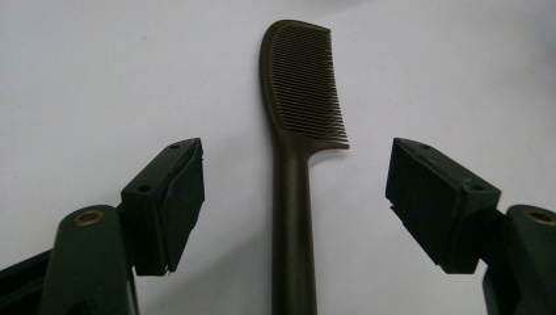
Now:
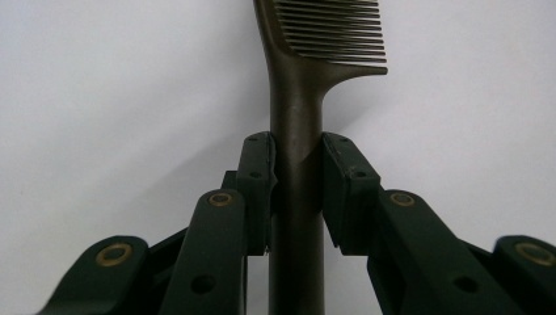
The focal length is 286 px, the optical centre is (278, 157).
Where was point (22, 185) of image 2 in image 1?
[14, 173]
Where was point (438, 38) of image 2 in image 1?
[392, 112]
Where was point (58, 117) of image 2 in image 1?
[72, 121]
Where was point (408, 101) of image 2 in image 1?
[372, 152]
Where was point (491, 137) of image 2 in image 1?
hidden
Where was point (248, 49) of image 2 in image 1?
[248, 96]
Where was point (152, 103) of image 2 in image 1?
[161, 122]
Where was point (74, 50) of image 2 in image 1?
[104, 75]
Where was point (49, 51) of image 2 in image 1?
[82, 72]
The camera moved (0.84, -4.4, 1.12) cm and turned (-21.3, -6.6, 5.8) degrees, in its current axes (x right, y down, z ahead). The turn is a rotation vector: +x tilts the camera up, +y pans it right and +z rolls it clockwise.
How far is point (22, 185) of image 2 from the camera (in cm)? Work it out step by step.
Match in image 1: (14, 173)
Lens distortion: small
Without the rotation = (14, 173) rotated by (21.3, 6.6, -5.8) degrees = (60, 91)
Disparity in y = 91 - 185 = -94 px
Pixels from centre = 91 - 157 = -66 px
Depth = (focal length * move down - pixels from centre * move ahead) / disparity = (286 * (-4.4) - (-66) * 1.12) / (-94) = (-1258.4 - (-73.92)) / (-94) = -1184.48 / (-94) = 12.6 cm
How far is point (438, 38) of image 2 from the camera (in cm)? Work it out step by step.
Match in image 1: (392, 112)
Lens distortion: small
Without the rotation = (392, 112) rotated by (21.3, 6.6, -5.8) degrees = (442, -33)
Disparity in y = -33 - 38 = -71 px
Pixels from centre = -33 - 157 = -190 px
Depth = (focal length * move down - pixels from centre * move ahead) / disparity = (286 * (-4.4) - (-190) * 1.12) / (-71) = (-1258.4 - (-212.8)) / (-71) = -1045.6 / (-71) = 14.7 cm
